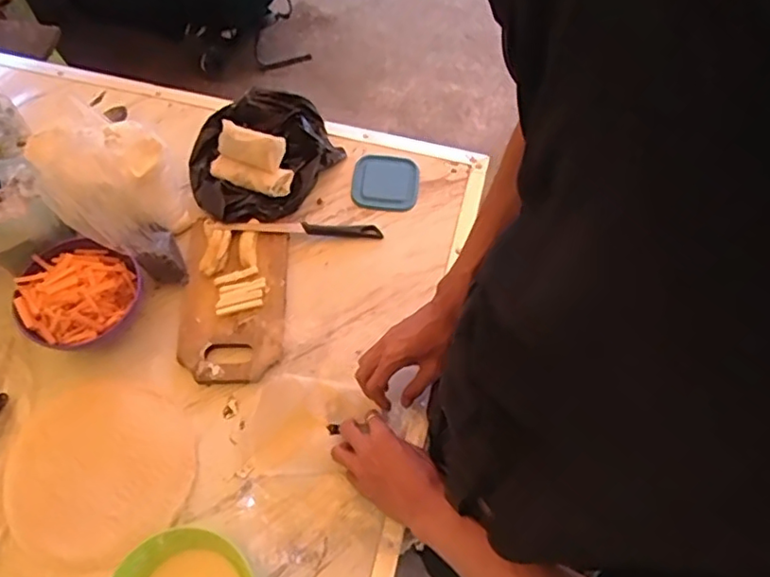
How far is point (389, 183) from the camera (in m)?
0.912
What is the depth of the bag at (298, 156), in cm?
88.8
